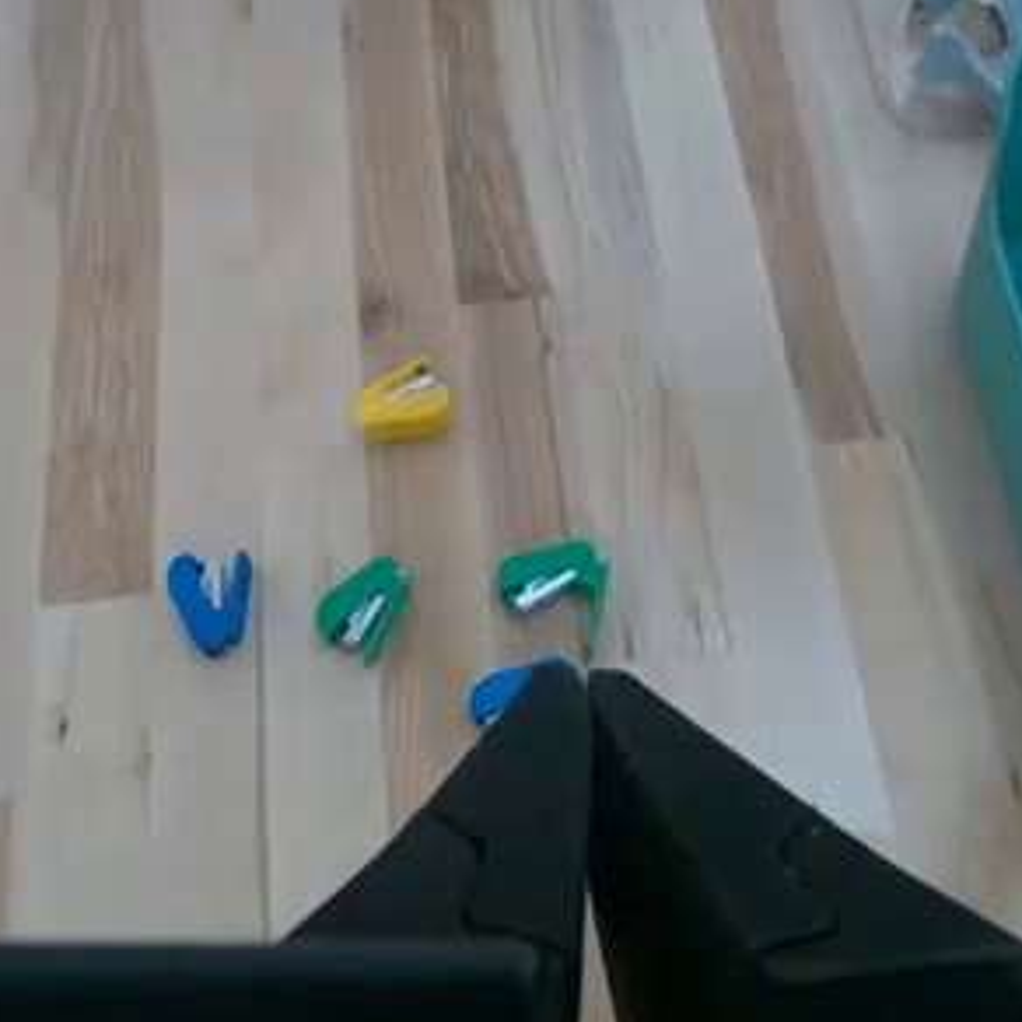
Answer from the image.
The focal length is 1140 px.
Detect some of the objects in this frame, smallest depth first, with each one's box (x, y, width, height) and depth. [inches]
blue mini stapler: [164, 553, 92, 105]; 16.8 in
yellow mini stapler: [357, 357, 95, 87]; 17.8 in

